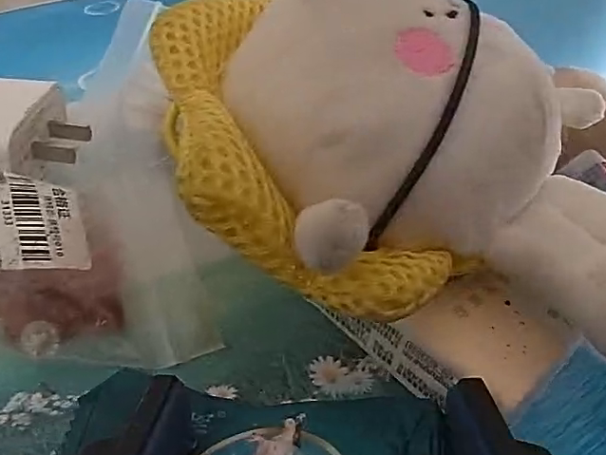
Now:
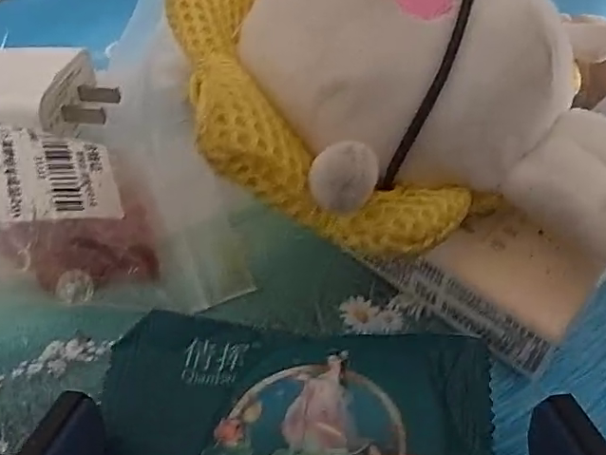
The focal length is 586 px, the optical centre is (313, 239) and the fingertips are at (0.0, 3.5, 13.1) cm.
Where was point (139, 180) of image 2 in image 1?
[108, 225]
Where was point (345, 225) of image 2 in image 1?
[325, 284]
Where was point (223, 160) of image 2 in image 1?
[204, 207]
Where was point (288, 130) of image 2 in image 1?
[272, 180]
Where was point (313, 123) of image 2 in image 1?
[302, 175]
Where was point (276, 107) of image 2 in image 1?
[261, 155]
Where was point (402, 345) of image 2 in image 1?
[373, 411]
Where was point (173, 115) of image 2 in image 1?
[146, 157]
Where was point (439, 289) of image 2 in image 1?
[396, 349]
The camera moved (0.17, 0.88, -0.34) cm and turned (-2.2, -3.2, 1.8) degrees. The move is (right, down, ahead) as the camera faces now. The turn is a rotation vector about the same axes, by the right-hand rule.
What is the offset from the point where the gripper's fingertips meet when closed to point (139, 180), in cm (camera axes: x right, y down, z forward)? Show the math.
In image 1: (108, 225)
Lens distortion: too large to triangulate
Depth by eye ≈ 16.4 cm
Right of the camera ≈ -5.1 cm
Down from the camera ≈ -1.7 cm
Offset = (right, down, depth) - fingertips = (-5.1, -1.7, 16.4) - (0.0, 3.5, 13.1) = (-5.1, -5.2, 3.3) cm
Is that point where the fingertips would close? no
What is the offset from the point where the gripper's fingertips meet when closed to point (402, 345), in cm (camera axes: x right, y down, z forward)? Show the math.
In image 1: (373, 411)
Lens distortion: too large to triangulate
Depth by eye ≈ 12.5 cm
Right of the camera = (x - centre x) · depth / focal length = (402 - 313) · 12.5 / 586 = 1.9 cm
Down from the camera = (y - centre y) · depth / focal length = (345 - 239) · 12.5 / 586 = 2.3 cm
Offset = (right, down, depth) - fingertips = (1.9, 2.3, 12.5) - (0.0, 3.5, 13.1) = (1.9, -1.2, -0.6) cm
Is that point where the fingertips would close? maybe
